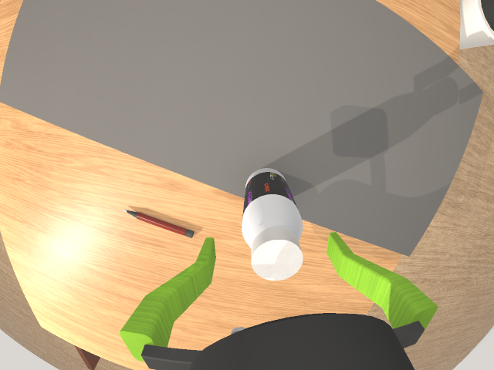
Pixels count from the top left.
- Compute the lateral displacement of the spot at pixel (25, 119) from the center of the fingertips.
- 327 millimeters to the left
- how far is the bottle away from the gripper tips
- 13 millimeters
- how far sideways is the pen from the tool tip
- 111 millimeters to the left
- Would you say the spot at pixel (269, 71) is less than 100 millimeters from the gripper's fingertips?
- no
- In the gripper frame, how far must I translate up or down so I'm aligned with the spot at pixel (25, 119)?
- 95 millimeters up
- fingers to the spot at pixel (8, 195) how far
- 447 millimeters
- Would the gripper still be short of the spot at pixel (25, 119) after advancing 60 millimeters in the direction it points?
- yes
